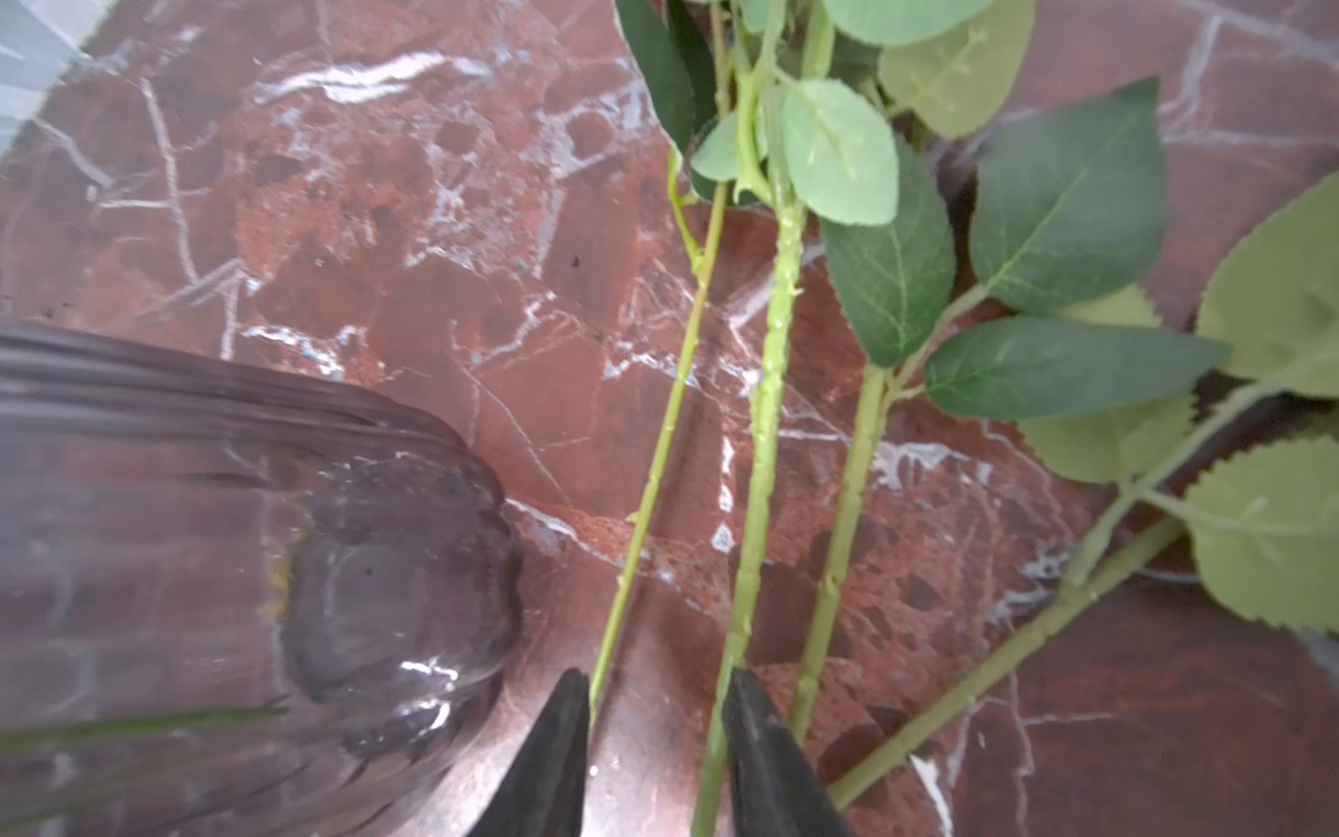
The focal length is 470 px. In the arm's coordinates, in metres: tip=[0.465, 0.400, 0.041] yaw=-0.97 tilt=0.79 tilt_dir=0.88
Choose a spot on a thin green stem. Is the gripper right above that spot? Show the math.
Thin green stem: at (1164, 533)
Spot straight below the gripper: (674, 667)
Error right in the picture ≈ 0.105 m
Error up in the picture ≈ 0.028 m
Picture right, in the arm's axes = (cos(yaw), sin(yaw)) = (cos(-0.97), sin(-0.97)) = (0.565, -0.825)
Picture up, in the arm's axes = (-sin(yaw), cos(yaw)) = (0.825, 0.565)
Move = error right × picture right + error up × picture up = 0.105 × (0.565, -0.825) + 0.028 × (0.825, 0.565) = (0.082, -0.071) m
Goal = tip + move = (0.465, 0.400) + (0.082, -0.071) = (0.547, 0.329) m
Distance to move = √(0.082² + (-0.071)²) = 0.108 m
Lined up (within 0.02 m)? 0.108 ≥ 0.02, so no
